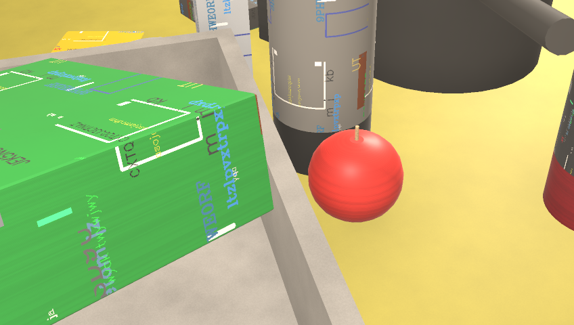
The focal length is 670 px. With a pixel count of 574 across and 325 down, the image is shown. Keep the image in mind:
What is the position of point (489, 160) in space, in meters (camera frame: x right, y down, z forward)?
(0.156, -0.002, 0.516)

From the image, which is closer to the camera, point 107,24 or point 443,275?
point 443,275

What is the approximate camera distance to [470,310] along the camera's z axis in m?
0.40

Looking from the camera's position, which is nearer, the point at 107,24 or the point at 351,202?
the point at 351,202

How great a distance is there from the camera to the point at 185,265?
1.410 feet

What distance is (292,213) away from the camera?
357mm

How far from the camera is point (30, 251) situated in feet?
0.78

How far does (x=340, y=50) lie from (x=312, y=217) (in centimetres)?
13.9

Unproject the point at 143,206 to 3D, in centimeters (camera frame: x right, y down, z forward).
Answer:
(-5.7, 1.8, 26.6)

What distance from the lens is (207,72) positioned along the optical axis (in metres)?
0.55

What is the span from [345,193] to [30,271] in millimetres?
230

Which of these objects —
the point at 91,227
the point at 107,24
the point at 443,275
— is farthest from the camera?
the point at 107,24

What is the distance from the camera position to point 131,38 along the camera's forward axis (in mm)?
710

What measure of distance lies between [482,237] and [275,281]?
0.14 metres

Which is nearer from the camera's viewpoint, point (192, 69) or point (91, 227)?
point (91, 227)

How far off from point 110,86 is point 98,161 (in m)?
0.10

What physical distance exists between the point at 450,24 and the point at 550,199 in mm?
177

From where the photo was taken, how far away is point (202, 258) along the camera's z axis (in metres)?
0.43

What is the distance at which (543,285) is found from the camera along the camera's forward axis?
0.41 meters

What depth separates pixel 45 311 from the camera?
245 mm

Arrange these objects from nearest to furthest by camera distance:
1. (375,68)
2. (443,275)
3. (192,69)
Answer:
1. (443,275)
2. (192,69)
3. (375,68)

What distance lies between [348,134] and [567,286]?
165 millimetres

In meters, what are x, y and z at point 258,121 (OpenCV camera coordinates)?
(-0.013, -0.018, 0.299)
